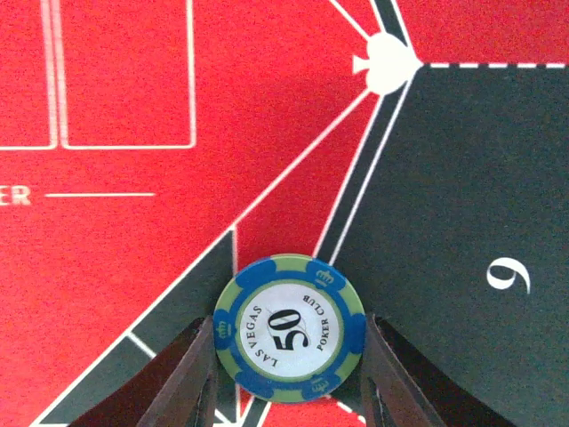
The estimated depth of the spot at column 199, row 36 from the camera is 0.09 m.
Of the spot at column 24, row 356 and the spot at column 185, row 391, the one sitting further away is the spot at column 24, row 356.
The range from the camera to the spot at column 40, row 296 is 0.10 m.
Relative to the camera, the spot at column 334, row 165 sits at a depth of 0.09 m.
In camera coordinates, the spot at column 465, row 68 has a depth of 0.09 m.
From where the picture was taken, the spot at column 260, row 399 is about 0.10 m away.
